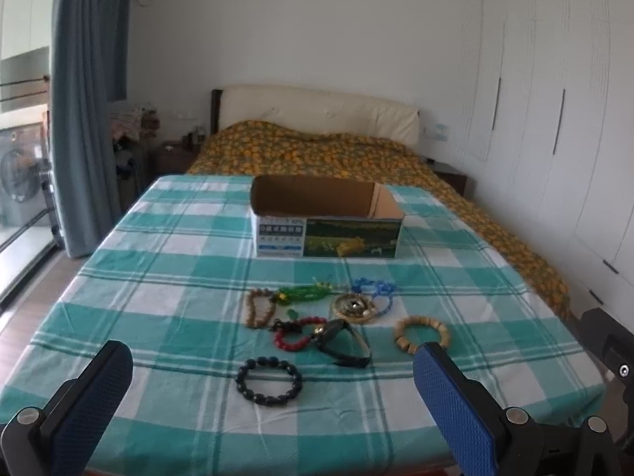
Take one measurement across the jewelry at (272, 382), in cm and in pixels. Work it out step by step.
Real size ~ 7.4 cm
Opposite edges: (237, 371), (300, 391)
Size in pixels = sqrt((300 - 237)**2 + (391 - 371)**2) = 66 px
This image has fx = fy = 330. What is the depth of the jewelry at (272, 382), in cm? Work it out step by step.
Distance = focal length * real size / size in pixels = 330 * 7.4 / 66 = 37.0 cm
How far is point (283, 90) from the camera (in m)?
2.427
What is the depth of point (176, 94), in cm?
254.1
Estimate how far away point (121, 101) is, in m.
2.415
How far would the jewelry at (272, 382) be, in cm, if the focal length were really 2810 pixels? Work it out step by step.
Distance = focal length * real size / size in pixels = 2810 * 7.4 / 66 = 315.1 cm
